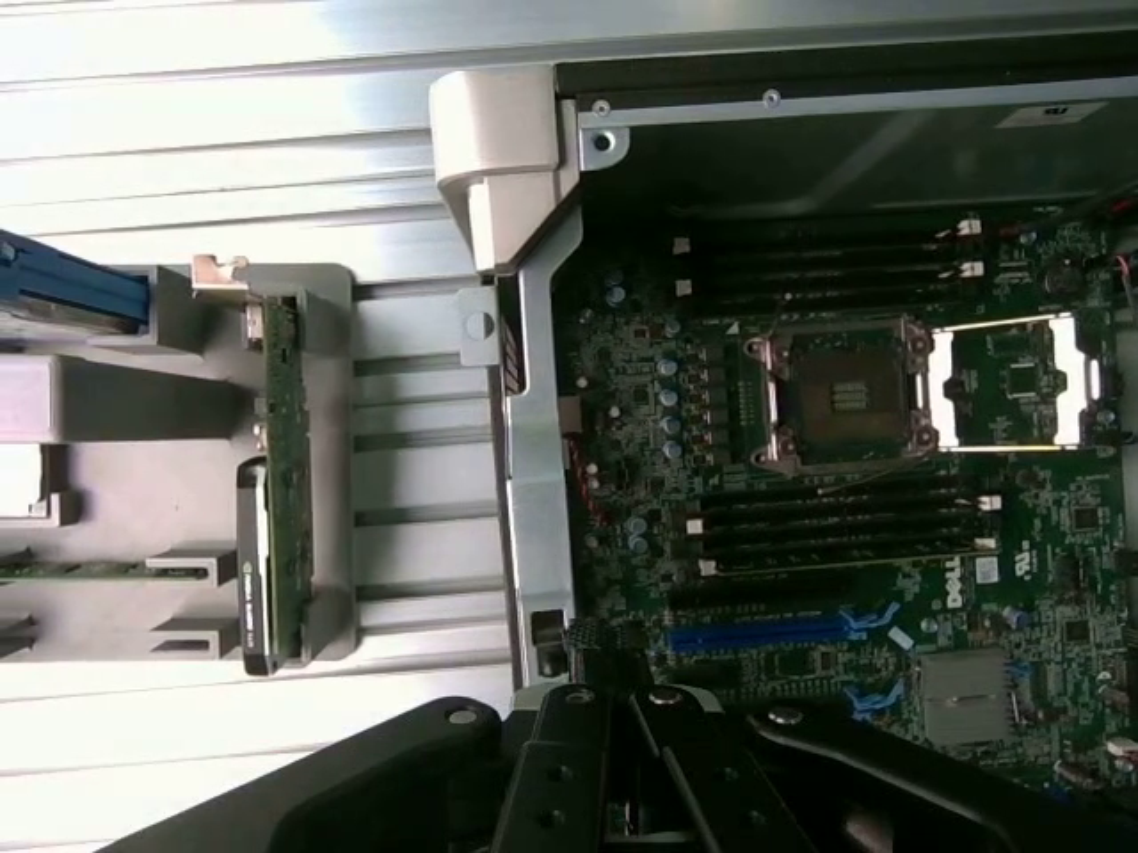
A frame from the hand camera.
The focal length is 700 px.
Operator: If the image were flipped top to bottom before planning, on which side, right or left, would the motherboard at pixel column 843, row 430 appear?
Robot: Right
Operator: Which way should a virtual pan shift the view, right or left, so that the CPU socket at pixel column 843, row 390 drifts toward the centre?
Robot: Right
